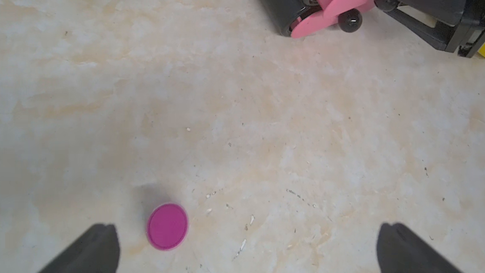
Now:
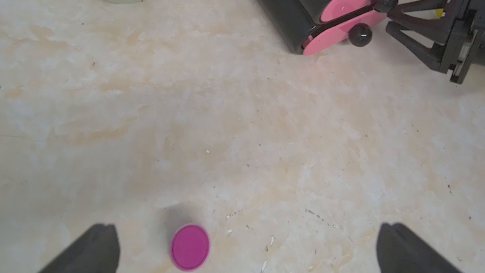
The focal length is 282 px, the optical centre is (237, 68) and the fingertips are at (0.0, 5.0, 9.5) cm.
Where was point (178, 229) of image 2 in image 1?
[155, 208]
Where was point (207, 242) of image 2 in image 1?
[185, 221]
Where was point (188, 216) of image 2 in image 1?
[167, 195]
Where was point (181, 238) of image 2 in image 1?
[158, 217]
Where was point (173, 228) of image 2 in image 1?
[150, 207]
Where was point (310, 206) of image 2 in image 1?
[291, 186]
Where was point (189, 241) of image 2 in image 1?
[166, 220]
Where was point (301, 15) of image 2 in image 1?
out of view
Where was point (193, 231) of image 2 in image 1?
[171, 210]
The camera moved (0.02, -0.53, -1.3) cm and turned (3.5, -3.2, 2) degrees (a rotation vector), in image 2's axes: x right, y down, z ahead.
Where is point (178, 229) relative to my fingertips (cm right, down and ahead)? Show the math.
Same point in image 1: (155, 208)
Lens distortion: small
Corrected for the turn = (155, 208) rotated by (-3.5, 3.2, -2) degrees = (175, 231)
Parallax in x = 175 − 178 = -3 px, too small to triangulate
Estimated depth ≈ 25.6 cm
Right of the camera ≈ -5.4 cm
Down from the camera ≈ 13.6 cm
Offset = (right, down, depth) − fingertips = (-5.4, 13.6, 25.6) − (0.0, 5.0, 9.5) = (-5.4, 8.6, 16.1) cm
Is that point where the fingertips would close? no
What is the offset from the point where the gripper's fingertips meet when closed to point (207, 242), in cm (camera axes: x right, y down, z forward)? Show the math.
Same point in image 1: (185, 221)
Lens distortion: small
Corrected for the turn = (185, 221) rotated by (-3.5, 3.2, -2) degrees = (205, 244)
Parallax in x = 205 − 207 = -2 px, too small to triangulate
Estimated depth ≈ 23.1 cm
Right of the camera ≈ -2.5 cm
Down from the camera ≈ 13.3 cm
Offset = (right, down, depth) − fingertips = (-2.5, 13.3, 23.1) − (0.0, 5.0, 9.5) = (-2.5, 8.3, 13.6) cm
Is that point where the fingertips would close? no
